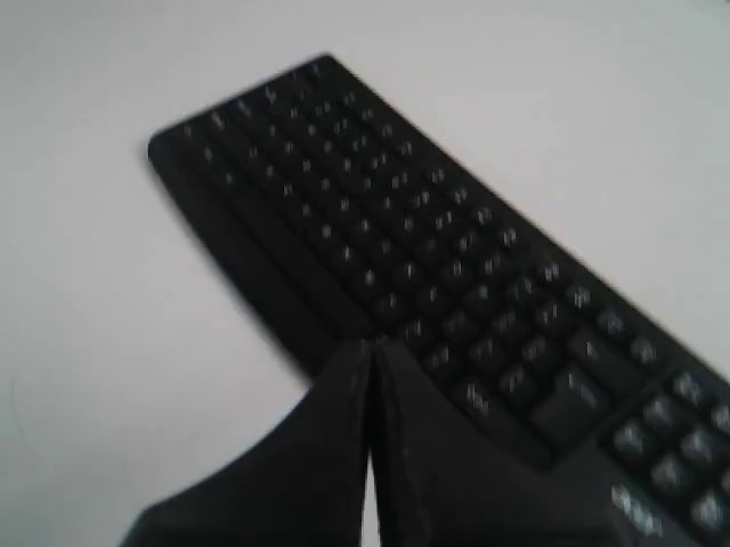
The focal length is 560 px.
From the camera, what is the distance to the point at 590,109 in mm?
388

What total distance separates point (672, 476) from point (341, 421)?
207 millimetres

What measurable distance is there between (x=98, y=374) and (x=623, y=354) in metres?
0.25

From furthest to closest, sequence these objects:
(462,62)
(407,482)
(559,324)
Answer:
(462,62)
(559,324)
(407,482)

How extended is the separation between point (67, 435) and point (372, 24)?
347 millimetres

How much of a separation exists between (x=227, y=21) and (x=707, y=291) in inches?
14.72

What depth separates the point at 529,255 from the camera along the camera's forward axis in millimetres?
290

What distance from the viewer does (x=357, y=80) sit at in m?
0.37

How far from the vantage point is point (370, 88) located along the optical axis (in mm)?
398

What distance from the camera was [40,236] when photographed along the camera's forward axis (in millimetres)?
316

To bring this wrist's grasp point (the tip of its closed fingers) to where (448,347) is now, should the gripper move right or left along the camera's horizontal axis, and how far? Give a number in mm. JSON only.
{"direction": "right", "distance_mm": 38}

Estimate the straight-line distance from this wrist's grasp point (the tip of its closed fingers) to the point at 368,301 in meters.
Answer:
0.16

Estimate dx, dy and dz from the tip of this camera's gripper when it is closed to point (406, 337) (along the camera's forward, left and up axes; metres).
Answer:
(0.144, -0.018, -0.007)

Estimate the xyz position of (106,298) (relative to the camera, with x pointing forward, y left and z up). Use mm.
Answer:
(295, 134, -24)

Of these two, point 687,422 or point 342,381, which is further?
point 687,422

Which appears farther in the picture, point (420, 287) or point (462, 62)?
point (462, 62)

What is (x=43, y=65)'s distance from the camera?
1.301ft

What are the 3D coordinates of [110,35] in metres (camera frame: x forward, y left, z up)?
(0.418, 0.187, 0.159)

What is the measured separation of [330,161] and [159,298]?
0.12m

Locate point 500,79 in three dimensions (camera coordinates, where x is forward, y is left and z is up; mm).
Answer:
(405, -97, 124)

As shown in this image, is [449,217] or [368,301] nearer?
[368,301]

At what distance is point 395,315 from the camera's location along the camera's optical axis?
0.890 ft

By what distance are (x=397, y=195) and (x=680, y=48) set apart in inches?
11.01

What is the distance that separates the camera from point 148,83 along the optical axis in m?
0.39

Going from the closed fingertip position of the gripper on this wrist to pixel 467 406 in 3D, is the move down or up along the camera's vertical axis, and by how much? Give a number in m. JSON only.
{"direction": "down", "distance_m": 0.034}

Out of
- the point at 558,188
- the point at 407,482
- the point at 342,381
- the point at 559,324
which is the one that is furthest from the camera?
the point at 558,188

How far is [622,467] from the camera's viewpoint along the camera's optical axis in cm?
23.2
